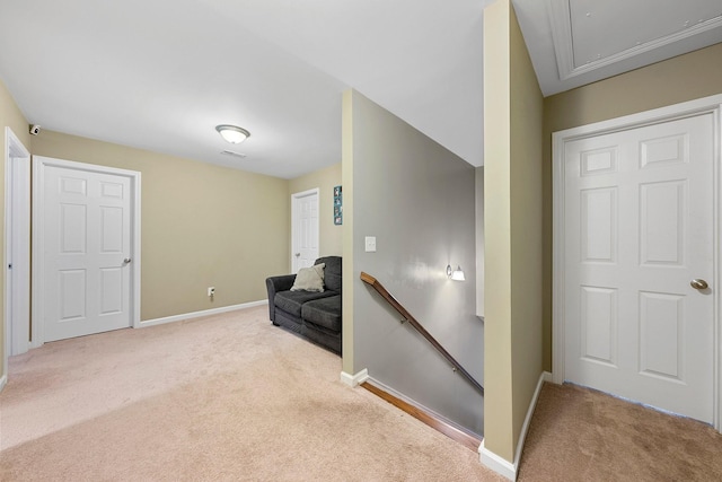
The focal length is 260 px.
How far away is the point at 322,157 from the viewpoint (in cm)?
378

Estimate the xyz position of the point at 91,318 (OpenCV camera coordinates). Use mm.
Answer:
(-3288, 951, 3135)

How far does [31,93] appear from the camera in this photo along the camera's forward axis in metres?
2.15

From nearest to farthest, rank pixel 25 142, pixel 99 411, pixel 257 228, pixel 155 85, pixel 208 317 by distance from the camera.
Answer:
pixel 99 411
pixel 155 85
pixel 25 142
pixel 208 317
pixel 257 228

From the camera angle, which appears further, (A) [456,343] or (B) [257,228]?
(B) [257,228]

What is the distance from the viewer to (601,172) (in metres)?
1.89

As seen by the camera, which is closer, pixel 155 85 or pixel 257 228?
pixel 155 85

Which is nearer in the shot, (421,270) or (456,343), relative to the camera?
(421,270)

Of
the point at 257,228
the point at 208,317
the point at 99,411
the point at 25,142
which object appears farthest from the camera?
the point at 257,228

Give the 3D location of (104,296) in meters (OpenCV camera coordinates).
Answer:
(-3.22, 0.69, 3.21)

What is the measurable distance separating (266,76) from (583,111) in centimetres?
241

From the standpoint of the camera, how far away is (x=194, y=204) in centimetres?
385

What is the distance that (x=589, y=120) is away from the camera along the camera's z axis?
1.91 meters

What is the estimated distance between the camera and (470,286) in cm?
408

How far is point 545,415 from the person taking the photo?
1.64 m

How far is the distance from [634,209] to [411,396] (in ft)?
7.90

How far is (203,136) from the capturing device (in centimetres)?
301

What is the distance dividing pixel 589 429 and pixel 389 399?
119 cm

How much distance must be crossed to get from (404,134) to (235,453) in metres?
2.76

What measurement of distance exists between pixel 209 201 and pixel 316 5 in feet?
11.3

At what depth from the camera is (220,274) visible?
4.11m

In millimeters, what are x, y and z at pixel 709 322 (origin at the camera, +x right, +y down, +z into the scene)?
(2120, 495, 1562)

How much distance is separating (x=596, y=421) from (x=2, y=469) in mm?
3219
